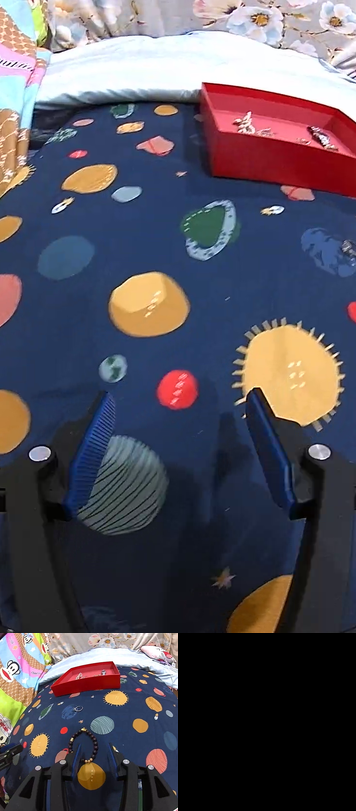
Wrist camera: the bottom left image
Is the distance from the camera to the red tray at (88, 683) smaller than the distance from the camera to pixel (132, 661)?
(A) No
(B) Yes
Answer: B
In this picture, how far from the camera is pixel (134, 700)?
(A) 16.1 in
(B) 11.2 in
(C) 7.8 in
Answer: C
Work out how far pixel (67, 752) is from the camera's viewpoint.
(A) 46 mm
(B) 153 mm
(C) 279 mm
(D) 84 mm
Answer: B
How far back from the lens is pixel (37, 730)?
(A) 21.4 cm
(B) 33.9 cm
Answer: A
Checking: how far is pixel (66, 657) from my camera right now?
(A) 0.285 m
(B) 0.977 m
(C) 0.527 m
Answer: B
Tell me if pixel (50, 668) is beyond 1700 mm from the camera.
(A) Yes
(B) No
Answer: B
